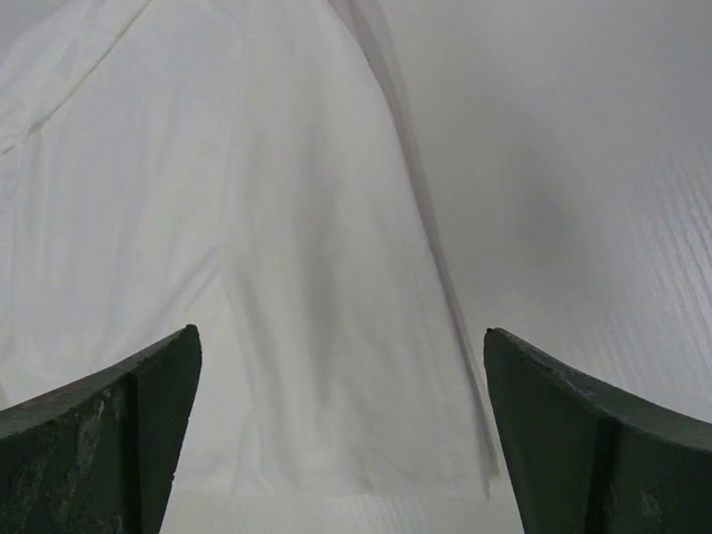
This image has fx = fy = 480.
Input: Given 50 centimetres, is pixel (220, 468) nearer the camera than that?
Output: yes
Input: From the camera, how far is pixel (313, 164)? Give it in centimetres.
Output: about 26.9 centimetres
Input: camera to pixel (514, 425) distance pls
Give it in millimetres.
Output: about 120 millimetres
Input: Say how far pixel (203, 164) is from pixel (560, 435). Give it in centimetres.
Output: about 27.1 centimetres
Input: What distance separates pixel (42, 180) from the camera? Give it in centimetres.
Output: about 38.8 centimetres
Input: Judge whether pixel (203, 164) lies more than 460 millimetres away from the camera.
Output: no
